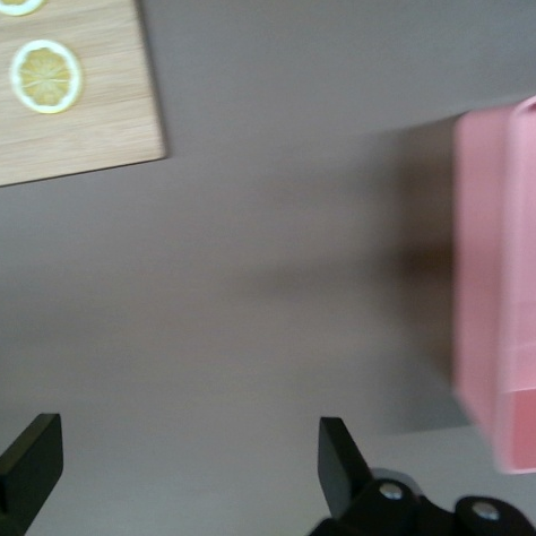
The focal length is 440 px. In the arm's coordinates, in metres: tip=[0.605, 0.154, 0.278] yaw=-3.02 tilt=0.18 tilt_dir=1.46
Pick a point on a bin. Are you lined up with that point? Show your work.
Bin: pixel (527, 277)
Going straight down, the gripper lands at: (221, 245)
Offset right in the image ≈ 0.306 m
Offset up in the image ≈ -0.034 m
Image right, in the arm's axes = (cos(yaw), sin(yaw)) = (cos(-3.02), sin(-3.02)) = (-0.993, -0.121)
Image up, in the arm's axes = (-sin(yaw), cos(yaw)) = (0.121, -0.993)
Move = offset right * image right + offset up * image up = 0.306 * (-0.993, -0.121) + (-0.034) * (0.121, -0.993) = (-0.308, -0.003) m
Goal = tip + move = (0.605, 0.154) + (-0.308, -0.003) = (0.297, 0.151) m
Length of the move = sqrt((-0.308)^2 + (-0.003)^2) = 0.308 m
Lined up (within 0.02 m)? 0.308 >= 0.02, so no
